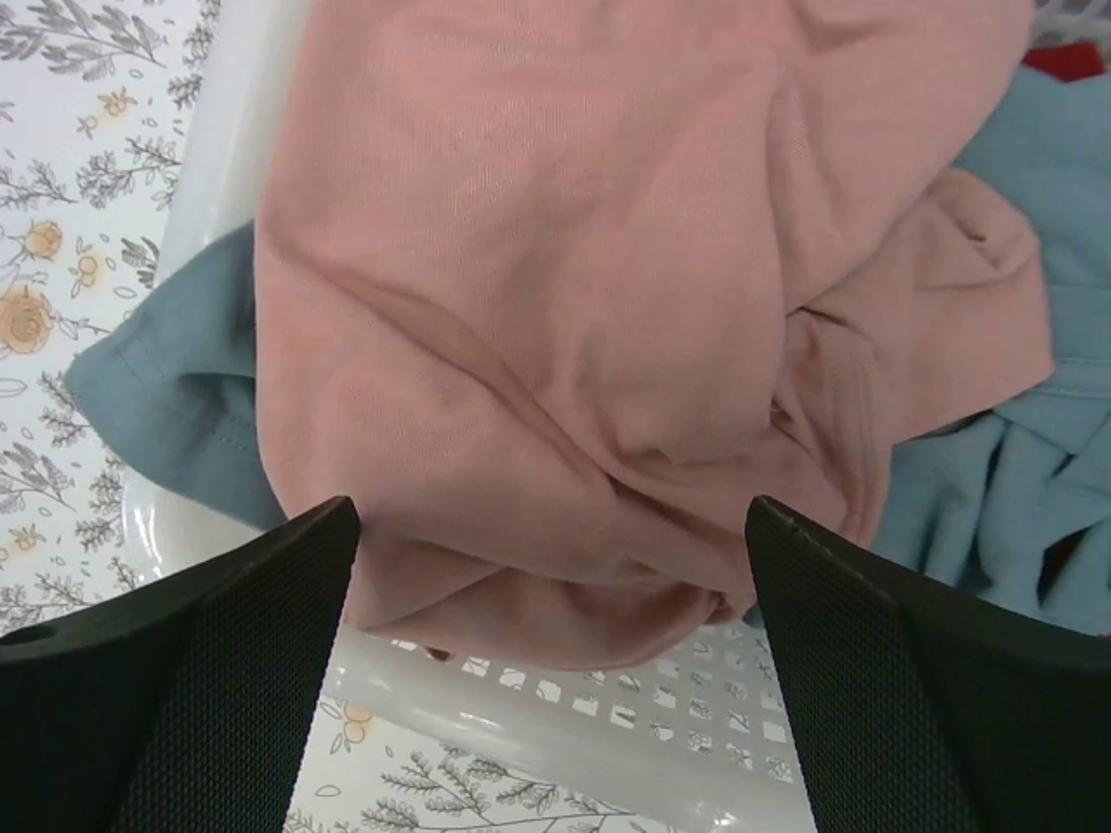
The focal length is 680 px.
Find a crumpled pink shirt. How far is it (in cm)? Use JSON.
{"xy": [573, 261], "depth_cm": 16.1}
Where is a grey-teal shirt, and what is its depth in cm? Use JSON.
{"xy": [176, 396], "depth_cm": 17.3}
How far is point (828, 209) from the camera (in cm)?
15.7
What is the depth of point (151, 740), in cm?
7.5
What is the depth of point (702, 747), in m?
0.179
